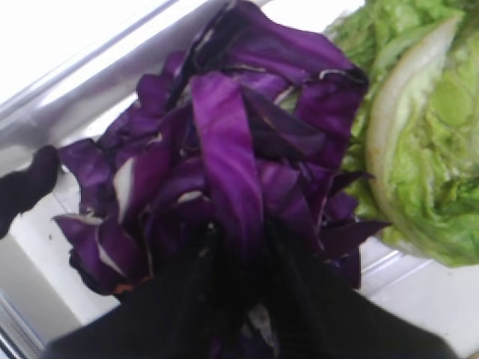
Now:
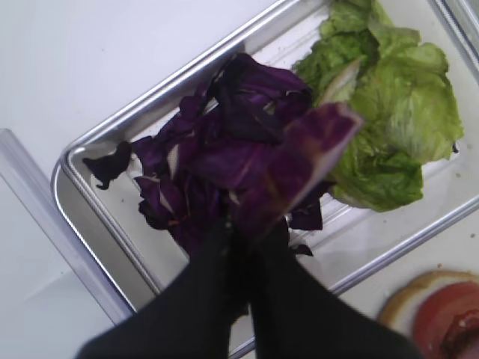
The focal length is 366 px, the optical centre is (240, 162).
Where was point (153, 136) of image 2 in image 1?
[95, 139]
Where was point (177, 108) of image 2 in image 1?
[134, 94]
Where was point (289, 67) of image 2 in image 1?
[322, 29]
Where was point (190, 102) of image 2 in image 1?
[154, 85]
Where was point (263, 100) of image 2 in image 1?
[277, 85]
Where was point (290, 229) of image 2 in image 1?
hidden
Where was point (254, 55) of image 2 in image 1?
[263, 9]
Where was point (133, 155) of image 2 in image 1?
[64, 166]
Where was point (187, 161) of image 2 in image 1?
[148, 189]
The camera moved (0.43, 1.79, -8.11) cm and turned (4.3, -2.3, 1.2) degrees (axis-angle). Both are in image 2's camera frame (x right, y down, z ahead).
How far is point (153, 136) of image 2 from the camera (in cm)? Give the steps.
Same point in image 1: (95, 139)
Lens distortion: small
Without the rotation = (95, 139) rotated by (-4.3, 2.3, -1.2) degrees = (112, 169)
Disparity in x = 112 − 153 = -41 px
Pixels from centre = 112 − 240 = -128 px
Depth = (focal length × move right − pixels from centre × move ahead) / disparity = (366 × 0.43 − (-128) × (-8.11)) / (-41) = (157.38 − 1038.08) / (-41) = -880.7 / (-41) = 21.5 cm
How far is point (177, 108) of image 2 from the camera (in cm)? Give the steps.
Same point in image 1: (134, 94)
Lens distortion: small
Without the rotation = (134, 94) rotated by (-4.3, 2.3, -1.2) degrees = (150, 125)
Disparity in x = 150 − 177 = -27 px
Pixels from centre = 150 − 240 = -90 px
Depth = (focal length × move right − pixels from centre × move ahead) / disparity = (366 × 0.43 − (-90) × (-8.11)) / (-27) = (157.38 − 729.9) / (-27) = -572.52 / (-27) = 21.2 cm
